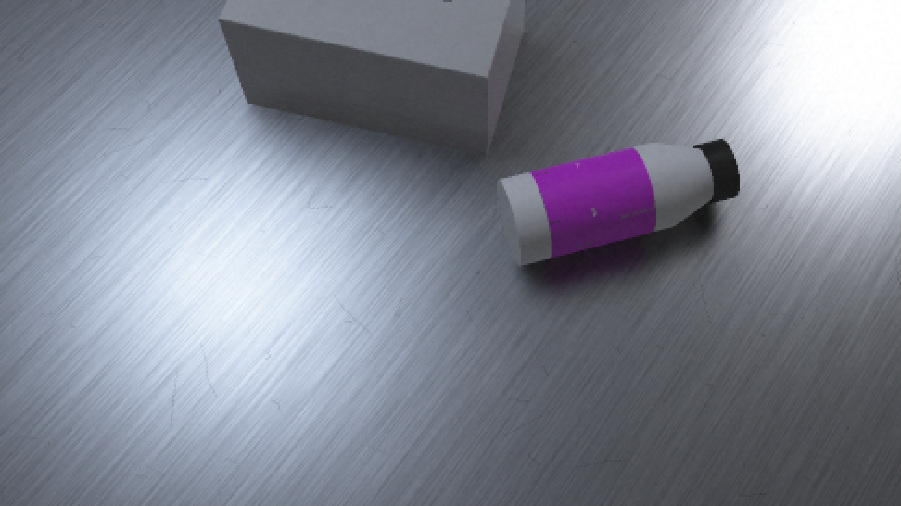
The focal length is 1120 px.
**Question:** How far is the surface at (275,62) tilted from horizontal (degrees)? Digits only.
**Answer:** 90

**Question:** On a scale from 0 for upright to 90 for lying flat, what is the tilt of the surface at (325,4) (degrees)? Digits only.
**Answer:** 90

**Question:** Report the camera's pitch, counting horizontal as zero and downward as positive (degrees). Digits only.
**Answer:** 65

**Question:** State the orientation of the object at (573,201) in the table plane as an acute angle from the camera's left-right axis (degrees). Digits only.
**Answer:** 15

